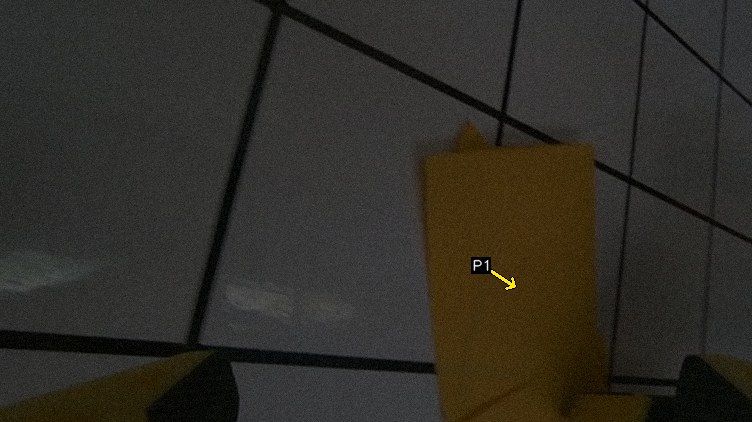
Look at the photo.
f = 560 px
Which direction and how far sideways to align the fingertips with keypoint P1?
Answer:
Right: 0.025m
